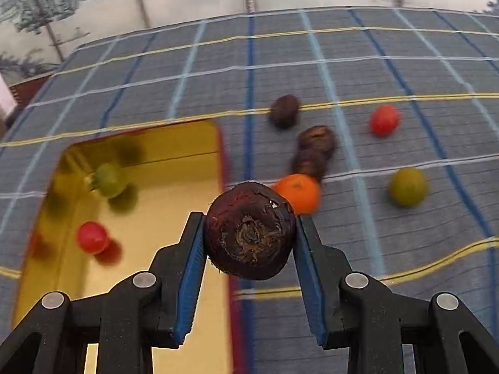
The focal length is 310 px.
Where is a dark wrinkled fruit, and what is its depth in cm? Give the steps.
Pixel: (248, 232)
Edge pixels: (235, 275), (263, 185)
Apparent span = sqrt((263 - 235)**2 + (275 - 185)**2) = 94 px
True span ~ 3.4 cm
Distance from the camera = focal length * true span / apparent span = 310 * 3.4 / 94 = 11.2 cm
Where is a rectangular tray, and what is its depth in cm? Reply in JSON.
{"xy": [172, 164], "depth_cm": 32.4}
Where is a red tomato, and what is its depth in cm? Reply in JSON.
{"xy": [91, 236], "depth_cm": 23.9}
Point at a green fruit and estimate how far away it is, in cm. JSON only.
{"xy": [408, 187], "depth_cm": 23.3}
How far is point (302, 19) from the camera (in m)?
0.56
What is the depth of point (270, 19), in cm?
58.2
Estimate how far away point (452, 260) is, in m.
0.20
